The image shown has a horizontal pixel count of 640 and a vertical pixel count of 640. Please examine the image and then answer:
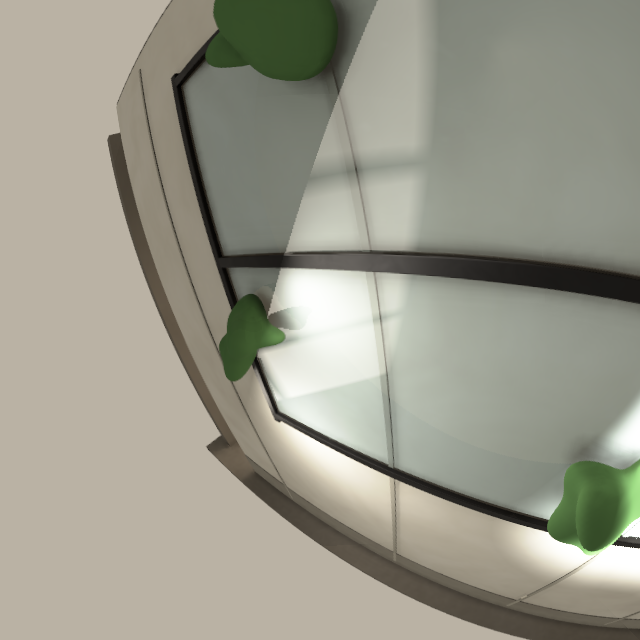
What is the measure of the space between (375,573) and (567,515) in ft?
4.548

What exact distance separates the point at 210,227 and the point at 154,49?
2.374ft

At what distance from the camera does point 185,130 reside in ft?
1.946

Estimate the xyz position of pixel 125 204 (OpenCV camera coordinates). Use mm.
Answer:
(-1196, -710, 1386)

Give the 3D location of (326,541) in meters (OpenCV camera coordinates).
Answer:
(0.039, 1.340, 1.379)

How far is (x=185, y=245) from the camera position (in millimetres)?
920

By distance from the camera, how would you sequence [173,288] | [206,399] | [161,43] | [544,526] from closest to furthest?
[544,526] < [161,43] < [173,288] < [206,399]

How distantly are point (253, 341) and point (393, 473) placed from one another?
0.507 meters

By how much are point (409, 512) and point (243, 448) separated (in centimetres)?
135.6

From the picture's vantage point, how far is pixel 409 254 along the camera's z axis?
39.3 cm

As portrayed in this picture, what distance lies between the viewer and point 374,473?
2.583 ft

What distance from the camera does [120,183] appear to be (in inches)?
52.23

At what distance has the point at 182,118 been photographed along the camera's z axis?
57.7 cm

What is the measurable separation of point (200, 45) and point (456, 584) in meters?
2.222

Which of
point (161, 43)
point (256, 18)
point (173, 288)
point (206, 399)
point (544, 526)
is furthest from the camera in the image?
point (206, 399)

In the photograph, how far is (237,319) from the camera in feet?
2.077

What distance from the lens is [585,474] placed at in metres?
0.255

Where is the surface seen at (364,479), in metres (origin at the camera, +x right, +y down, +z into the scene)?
(0.149, 0.532, 0.851)

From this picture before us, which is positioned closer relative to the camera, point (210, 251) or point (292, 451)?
point (210, 251)

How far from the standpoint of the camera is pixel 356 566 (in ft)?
3.915

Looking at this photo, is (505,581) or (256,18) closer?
(256,18)

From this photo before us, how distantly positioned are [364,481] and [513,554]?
582 mm

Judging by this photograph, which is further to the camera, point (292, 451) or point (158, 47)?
point (292, 451)
